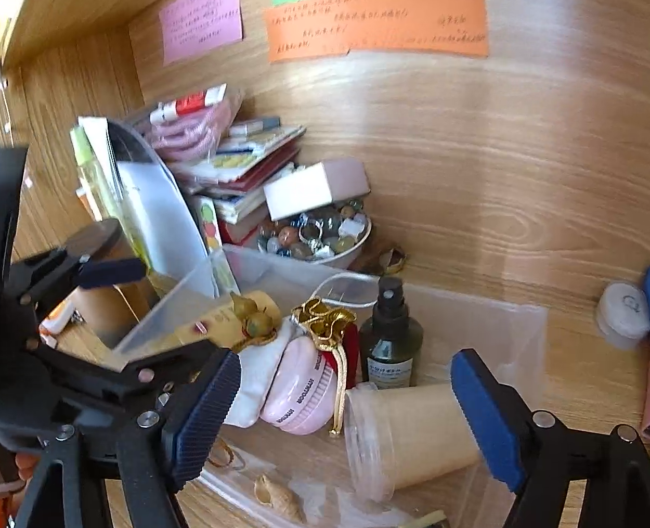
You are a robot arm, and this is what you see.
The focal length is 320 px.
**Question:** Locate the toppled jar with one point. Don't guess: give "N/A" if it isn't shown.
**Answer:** (411, 433)

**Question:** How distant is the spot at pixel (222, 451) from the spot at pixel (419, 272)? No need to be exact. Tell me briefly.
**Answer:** About 0.25 m, straight-line.

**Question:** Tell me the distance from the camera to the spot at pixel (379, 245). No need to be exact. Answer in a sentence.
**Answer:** It's 0.33 m away.

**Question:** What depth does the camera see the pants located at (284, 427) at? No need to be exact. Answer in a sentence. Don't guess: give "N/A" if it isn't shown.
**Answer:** N/A

